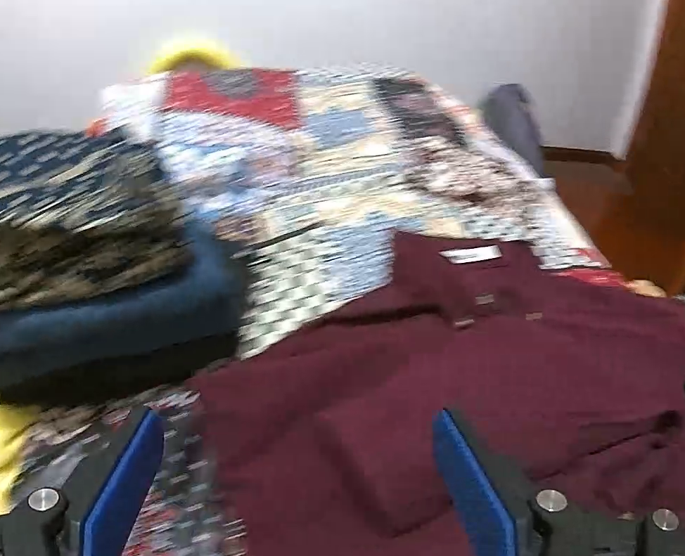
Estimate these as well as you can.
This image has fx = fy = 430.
**Question:** what's the real distance the surface at column 45, row 117 to the surface at column 589, row 386
A rough figure will do. Spell it out.
**Answer:** One thousand six hundred seventy-four millimetres

**Question:** What is the distance between the camera and the surface at column 65, row 299? A rough figure will do. Spell it out.
**Answer:** Two hundred fifty-one millimetres

**Question:** Which is the far one, the surface at column 619, row 440 or the surface at column 495, row 107?
**Answer:** The surface at column 495, row 107

**Question:** which one is more distant the surface at column 589, row 386 or the surface at column 45, row 117
**Answer:** The surface at column 45, row 117

**Question:** Does the surface at column 634, row 207 lie beyond 4000 millimetres of the camera? Return a boolean.
**Answer:** False

